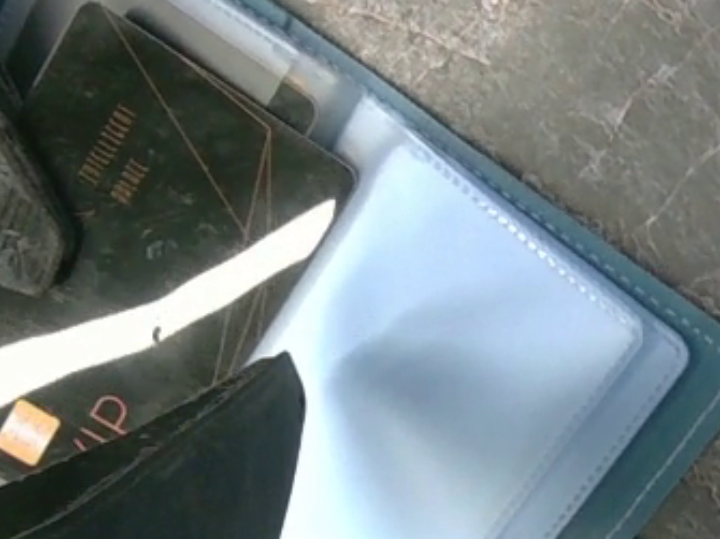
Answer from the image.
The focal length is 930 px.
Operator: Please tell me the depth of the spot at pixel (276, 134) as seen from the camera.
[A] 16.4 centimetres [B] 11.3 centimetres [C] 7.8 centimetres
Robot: [A]
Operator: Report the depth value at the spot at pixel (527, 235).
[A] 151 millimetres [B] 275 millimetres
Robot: [A]
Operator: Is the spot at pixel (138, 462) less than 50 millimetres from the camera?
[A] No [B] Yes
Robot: [A]
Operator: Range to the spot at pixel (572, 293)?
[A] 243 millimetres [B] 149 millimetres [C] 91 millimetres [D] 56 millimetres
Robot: [B]
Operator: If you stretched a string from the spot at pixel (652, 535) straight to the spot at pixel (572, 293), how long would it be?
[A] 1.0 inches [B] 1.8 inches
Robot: [B]
